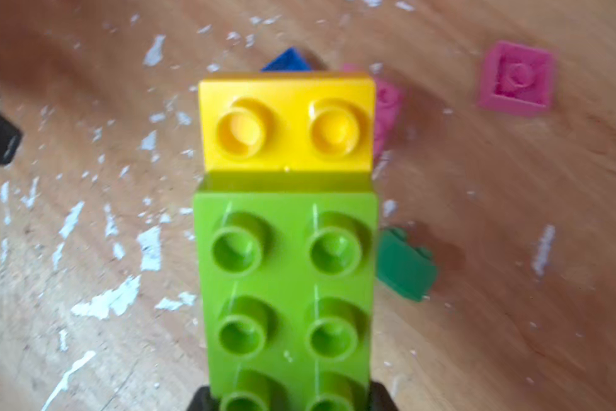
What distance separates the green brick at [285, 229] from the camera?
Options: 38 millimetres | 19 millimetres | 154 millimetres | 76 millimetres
76 millimetres
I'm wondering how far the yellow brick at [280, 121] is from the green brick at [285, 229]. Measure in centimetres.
1.8 centimetres
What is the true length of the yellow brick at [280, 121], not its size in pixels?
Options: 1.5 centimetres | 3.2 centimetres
3.2 centimetres
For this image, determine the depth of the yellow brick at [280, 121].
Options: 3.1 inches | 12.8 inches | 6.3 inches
3.1 inches
